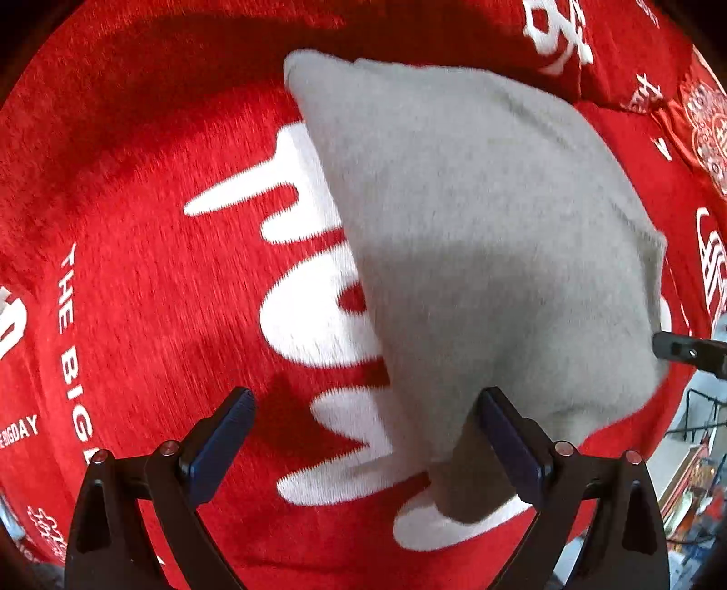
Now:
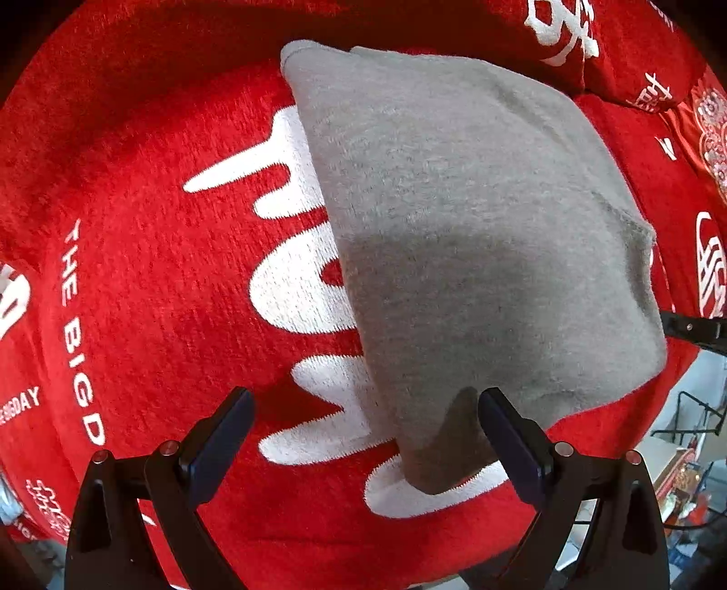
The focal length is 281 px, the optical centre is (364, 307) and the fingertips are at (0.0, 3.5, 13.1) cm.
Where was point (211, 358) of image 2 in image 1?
[220, 394]
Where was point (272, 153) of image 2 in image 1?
[278, 173]
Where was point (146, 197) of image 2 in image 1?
[144, 221]
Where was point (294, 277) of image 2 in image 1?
[308, 305]
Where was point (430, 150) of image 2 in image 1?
[447, 163]
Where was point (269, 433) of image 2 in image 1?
[287, 472]
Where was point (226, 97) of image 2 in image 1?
[226, 116]
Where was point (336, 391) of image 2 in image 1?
[360, 426]
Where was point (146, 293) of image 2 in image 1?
[147, 324]
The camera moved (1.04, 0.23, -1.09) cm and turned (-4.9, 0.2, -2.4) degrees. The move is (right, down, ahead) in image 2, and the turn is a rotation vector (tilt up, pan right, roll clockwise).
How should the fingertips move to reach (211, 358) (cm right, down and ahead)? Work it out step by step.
Same point in image 1: (220, 394)
Lens distortion: too large to triangulate
Estimated depth ≈ 14.8 cm
Right of the camera ≈ -9.1 cm
Down from the camera ≈ 3.0 cm
From the fingertips = (right, down, depth) - fingertips = (-9.1, 3.0, 14.8) - (0.0, 3.5, 13.1) = (-9.1, -0.5, 1.7) cm
Between the fingers? no
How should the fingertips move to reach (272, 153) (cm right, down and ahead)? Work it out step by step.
Same point in image 1: (278, 173)
Lens distortion: too large to triangulate
Estimated depth ≈ 16.8 cm
Right of the camera ≈ -6.5 cm
Down from the camera ≈ -10.8 cm
From the fingertips = (right, down, depth) - fingertips = (-6.5, -10.8, 16.8) - (0.0, 3.5, 13.1) = (-6.5, -14.3, 3.7) cm
Between the fingers? no
